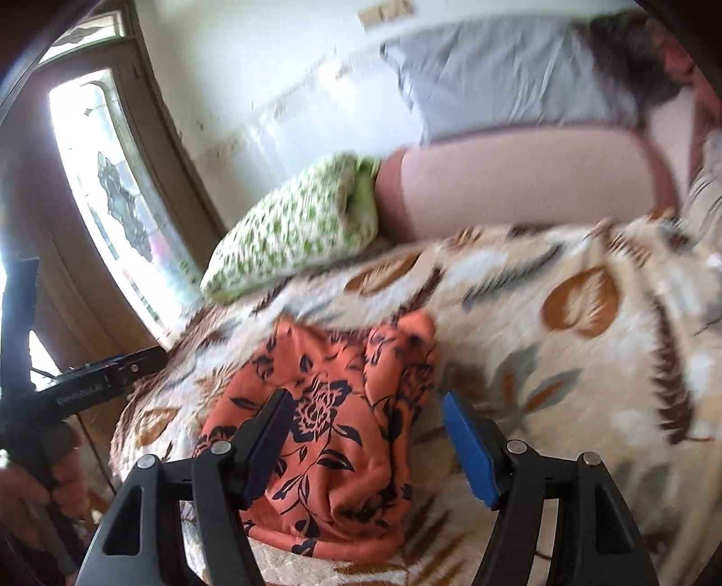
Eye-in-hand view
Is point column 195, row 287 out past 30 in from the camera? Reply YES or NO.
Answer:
YES
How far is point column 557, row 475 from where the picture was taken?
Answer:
About 2.4 in
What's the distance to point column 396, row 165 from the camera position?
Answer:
About 25.7 in
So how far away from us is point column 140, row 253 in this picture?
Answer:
About 33.5 in
